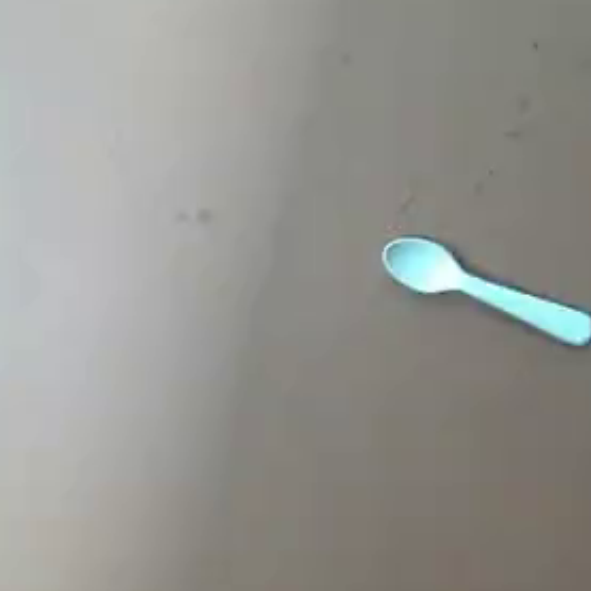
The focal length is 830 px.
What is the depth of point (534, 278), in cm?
56.3
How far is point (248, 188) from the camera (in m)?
0.540
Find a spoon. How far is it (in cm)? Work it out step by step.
Position in the image: (417, 263)
Edge pixels: (385, 247), (588, 343)
Size in the image = √((588 - 385)² + (343 - 247)²) = 225 px
Real size ≈ 15.6 cm
Distance = focal length · real size / size in the image = 830 · 15.6 / 225 = 57.5 cm
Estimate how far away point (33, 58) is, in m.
0.512
